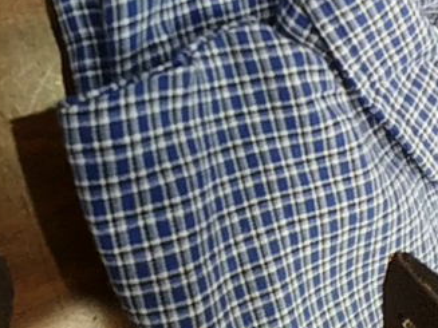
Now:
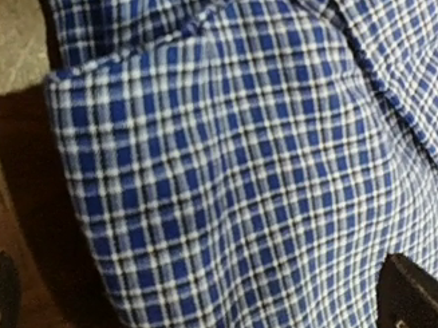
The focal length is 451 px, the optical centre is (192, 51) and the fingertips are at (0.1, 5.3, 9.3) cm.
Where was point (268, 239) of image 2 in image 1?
[254, 240]
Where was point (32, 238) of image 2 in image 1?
[51, 238]
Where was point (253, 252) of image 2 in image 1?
[241, 251]
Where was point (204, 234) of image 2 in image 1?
[193, 234]
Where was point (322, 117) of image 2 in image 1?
[303, 132]
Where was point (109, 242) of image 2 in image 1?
[111, 239]
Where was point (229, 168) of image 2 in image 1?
[218, 177]
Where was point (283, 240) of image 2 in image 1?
[269, 241]
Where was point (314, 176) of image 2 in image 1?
[297, 184]
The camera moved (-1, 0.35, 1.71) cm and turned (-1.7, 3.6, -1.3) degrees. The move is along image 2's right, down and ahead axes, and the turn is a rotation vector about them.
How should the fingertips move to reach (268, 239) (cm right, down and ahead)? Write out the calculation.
Same point in image 1: (254, 240)
Lens distortion: large, but it mostly cancels out here
Corrected for the turn = (254, 240) rotated by (1.7, -3.6, 1.3) degrees = (221, 224)
Shift in x = 221 - 268 = -47 px
Pixels from centre = 221 - 192 = 29 px
Depth = (focal length * move right - pixels from centre * move ahead) / shift = (451 * (-1) - 29 * 1.71) / (-47) = (-451 - 49.59) / (-47) = -500.59 / (-47) = 10.7 cm
Right of the camera ~ 1.9 cm
Down from the camera ~ 4.8 cm
From the fingertips = (right, down, depth) - fingertips = (1.9, 4.8, 10.7) - (0.1, 5.3, 9.3) = (1.8, -0.5, 1.4) cm
Is that point where the fingertips would close? no
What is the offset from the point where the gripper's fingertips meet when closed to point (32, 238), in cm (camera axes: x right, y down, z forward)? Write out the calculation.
Same point in image 1: (51, 238)
Lens distortion: large, but it mostly cancels out here
Corrected for the turn = (51, 238) rotated by (1.7, -3.6, 1.3) degrees = (17, 223)
Shift in x = 17 - 32 = -15 px
Pixels from centre = 17 - 192 = -175 px
Depth = (focal length * move right - pixels from centre * move ahead) / shift = (451 * (-1) - (-175) * 1.71) / (-15) = (-451 - (-299.25)) / (-15) = -151.75 / (-15) = 10.1 cm
Right of the camera ~ -4.0 cm
Down from the camera ~ 4.7 cm
From the fingertips = (right, down, depth) - fingertips = (-4.0, 4.7, 10.1) - (0.1, 5.3, 9.3) = (-4.1, -0.6, 0.8) cm
Is that point where the fingertips would close? maybe
